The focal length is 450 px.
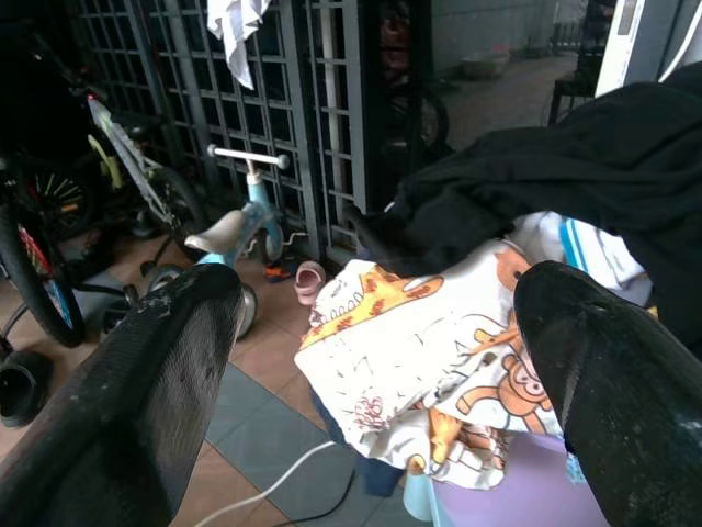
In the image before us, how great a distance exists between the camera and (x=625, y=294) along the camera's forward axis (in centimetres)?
38.3

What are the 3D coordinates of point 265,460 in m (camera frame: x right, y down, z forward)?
(-0.208, 0.448, 1.018)

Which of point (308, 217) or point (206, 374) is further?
point (308, 217)

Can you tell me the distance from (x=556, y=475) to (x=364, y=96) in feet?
3.306

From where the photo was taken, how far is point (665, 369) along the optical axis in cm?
6.3

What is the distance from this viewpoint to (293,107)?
4.346ft

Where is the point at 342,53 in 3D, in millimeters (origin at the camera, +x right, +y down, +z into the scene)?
(-41, -552, 1206)

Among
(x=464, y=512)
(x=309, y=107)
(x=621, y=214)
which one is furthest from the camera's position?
(x=309, y=107)

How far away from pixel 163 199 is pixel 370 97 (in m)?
0.799

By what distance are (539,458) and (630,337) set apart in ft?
1.496

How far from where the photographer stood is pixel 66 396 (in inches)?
2.36

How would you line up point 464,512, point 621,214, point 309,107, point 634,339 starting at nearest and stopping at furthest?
point 634,339
point 621,214
point 464,512
point 309,107

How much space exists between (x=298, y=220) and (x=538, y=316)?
4.861 ft

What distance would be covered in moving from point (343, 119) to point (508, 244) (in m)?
0.999

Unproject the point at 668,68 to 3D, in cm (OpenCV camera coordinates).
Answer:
(55.3, -34.3, 81.5)

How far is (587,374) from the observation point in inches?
2.98

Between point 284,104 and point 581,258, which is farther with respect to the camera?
point 284,104

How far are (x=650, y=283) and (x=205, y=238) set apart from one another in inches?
44.12

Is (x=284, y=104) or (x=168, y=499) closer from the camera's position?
(x=168, y=499)

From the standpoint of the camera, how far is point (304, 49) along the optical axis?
1242mm

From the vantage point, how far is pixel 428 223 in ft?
1.387

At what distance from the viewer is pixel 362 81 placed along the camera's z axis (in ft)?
3.907

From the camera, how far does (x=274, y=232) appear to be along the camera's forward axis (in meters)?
1.498
